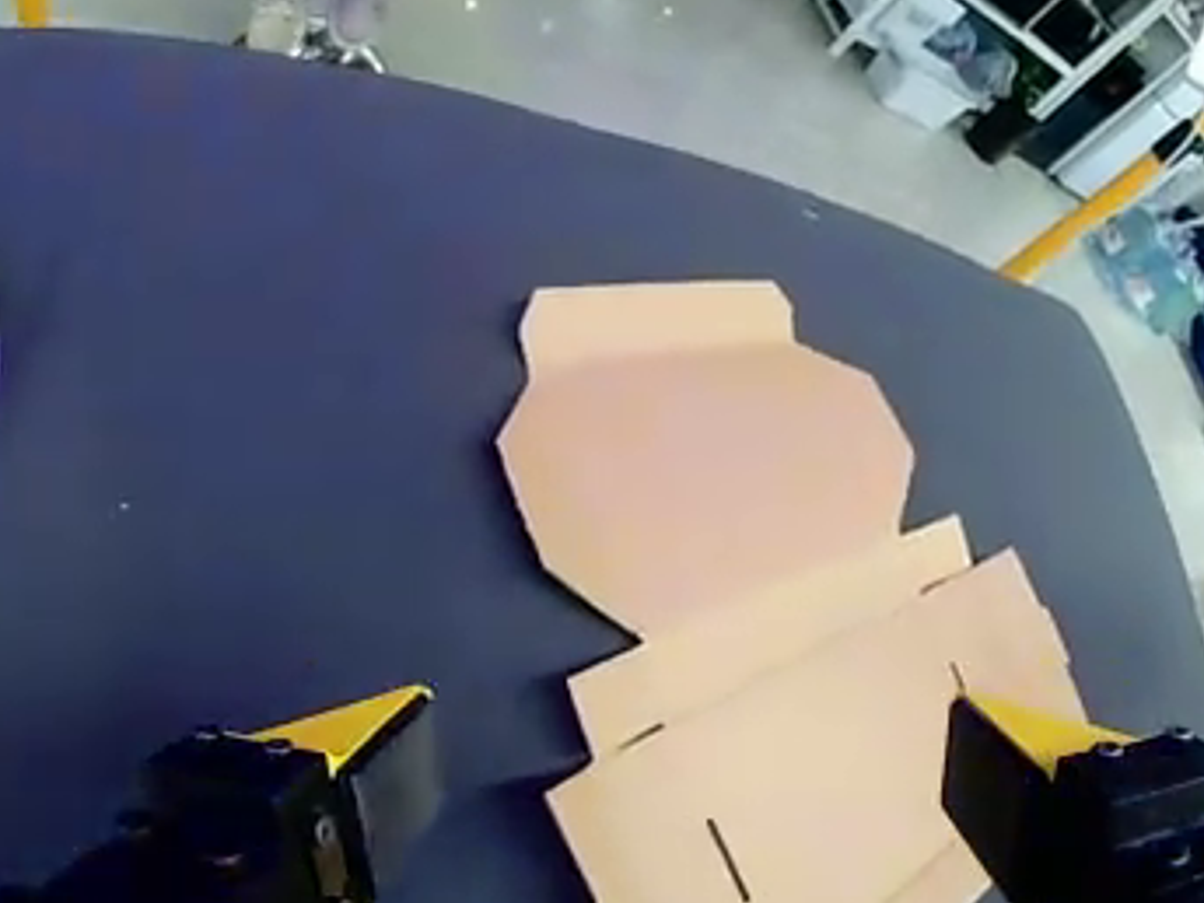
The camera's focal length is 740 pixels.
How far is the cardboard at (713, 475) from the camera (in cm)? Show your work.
Real size: about 17.5 cm
Opposite edges: (637, 288), (758, 586)
Size in the image = sqrt((758 - 637)^2 + (586 - 288)^2) = 322 px
Depth = focal length * real size / size in the image = 740 * 17.5 / 322 = 40.2 cm
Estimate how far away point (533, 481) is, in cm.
31.9
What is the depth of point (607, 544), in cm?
32.5
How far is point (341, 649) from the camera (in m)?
0.247
